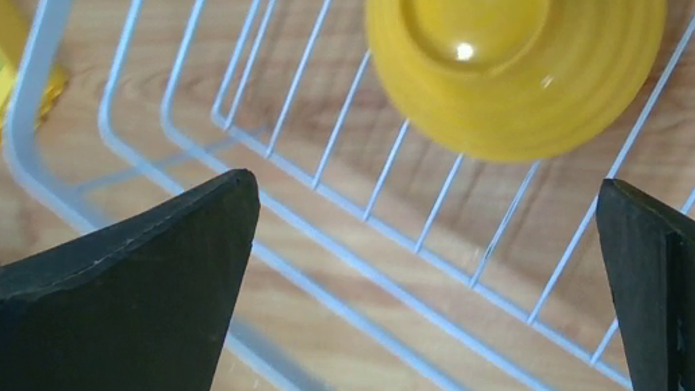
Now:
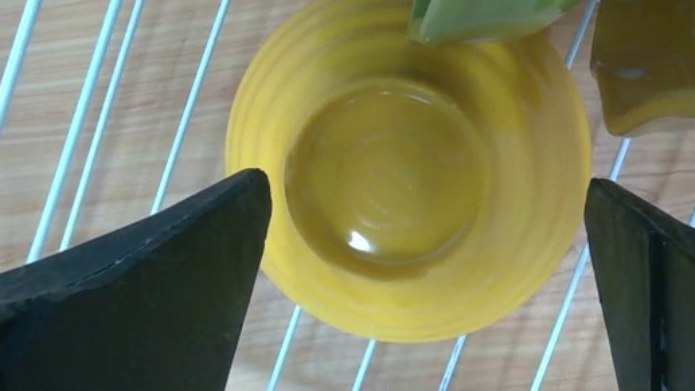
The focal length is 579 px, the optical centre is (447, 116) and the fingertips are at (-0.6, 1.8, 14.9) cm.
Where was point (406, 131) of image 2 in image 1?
out of view
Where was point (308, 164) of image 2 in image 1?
out of view
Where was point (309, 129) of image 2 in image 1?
out of view
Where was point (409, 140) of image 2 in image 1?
out of view
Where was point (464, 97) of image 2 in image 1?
out of view
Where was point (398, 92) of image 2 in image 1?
out of view
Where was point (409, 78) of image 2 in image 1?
out of view
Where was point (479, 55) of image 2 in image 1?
out of view
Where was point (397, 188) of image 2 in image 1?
[478, 3]
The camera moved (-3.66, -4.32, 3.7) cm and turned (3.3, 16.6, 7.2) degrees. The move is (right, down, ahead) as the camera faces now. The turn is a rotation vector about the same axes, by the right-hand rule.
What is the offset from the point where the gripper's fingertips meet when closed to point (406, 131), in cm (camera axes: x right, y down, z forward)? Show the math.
In image 1: out of view, so can't triangulate
Estimated depth: about 15.1 cm
Right of the camera = (x - centre x) * depth / focal length = (406 - 447) * 15.1 / 579 = -1.1 cm
Down from the camera = (y - centre y) * depth / focal length = (131 - 116) * 15.1 / 579 = 0.4 cm
From the fingertips = (right, down, depth) - fingertips = (-1.1, 0.4, 15.1) - (-0.6, 1.8, 14.9) = (-0.5, -1.4, 0.2) cm
Between the fingers? maybe
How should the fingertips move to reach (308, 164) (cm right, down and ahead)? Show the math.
In image 1: out of view, so can't triangulate
Estimated depth: about 15.4 cm
Right of the camera = (x - centre x) * depth / focal length = (308 - 447) * 15.4 / 579 = -3.7 cm
Down from the camera = (y - centre y) * depth / focal length = (164 - 116) * 15.4 / 579 = 1.3 cm
From the fingertips = (right, down, depth) - fingertips = (-3.7, 1.3, 15.4) - (-0.6, 1.8, 14.9) = (-3.1, -0.5, 0.5) cm
Between the fingers? maybe
